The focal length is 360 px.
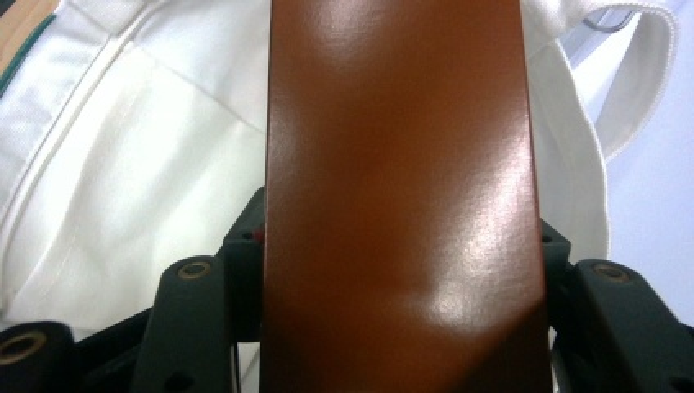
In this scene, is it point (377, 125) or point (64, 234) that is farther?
point (64, 234)

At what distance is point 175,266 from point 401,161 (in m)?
0.052

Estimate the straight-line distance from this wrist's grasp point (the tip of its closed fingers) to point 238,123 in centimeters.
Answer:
16.2

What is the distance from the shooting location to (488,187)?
2.90 inches

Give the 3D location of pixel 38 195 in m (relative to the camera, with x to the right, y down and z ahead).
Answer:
(-0.156, -0.001, 0.178)

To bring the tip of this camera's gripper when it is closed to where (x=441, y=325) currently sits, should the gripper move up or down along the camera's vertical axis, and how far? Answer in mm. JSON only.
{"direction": "down", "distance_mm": 23}

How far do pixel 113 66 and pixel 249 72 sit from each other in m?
0.077

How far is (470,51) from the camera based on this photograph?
0.078 m

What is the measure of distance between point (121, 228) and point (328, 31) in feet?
0.612

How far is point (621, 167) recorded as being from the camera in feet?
0.763

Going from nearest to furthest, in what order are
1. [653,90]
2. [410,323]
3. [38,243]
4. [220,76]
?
1. [410,323]
2. [653,90]
3. [38,243]
4. [220,76]

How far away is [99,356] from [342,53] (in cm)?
7.7

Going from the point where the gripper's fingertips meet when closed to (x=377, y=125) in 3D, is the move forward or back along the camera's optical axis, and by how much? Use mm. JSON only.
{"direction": "back", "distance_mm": 35}

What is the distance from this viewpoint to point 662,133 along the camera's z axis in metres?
0.234

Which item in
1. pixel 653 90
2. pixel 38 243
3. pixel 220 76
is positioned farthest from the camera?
pixel 220 76

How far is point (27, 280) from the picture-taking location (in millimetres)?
172

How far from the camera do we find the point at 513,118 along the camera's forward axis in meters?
0.076

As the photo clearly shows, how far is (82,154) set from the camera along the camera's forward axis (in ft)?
0.612

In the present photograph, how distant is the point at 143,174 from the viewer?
0.209 meters

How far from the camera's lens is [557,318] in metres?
0.075

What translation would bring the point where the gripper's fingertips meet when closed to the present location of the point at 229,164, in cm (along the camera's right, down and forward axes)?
(-8.9, -2.4, 12.8)

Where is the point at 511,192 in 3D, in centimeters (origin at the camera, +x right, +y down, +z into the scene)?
(3.4, -0.1, 7.3)

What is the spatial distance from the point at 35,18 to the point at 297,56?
0.178 metres

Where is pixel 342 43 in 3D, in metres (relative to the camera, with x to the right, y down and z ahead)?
(-0.001, -0.034, 0.079)

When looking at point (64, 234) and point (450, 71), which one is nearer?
point (450, 71)

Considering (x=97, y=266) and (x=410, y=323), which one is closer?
(x=410, y=323)
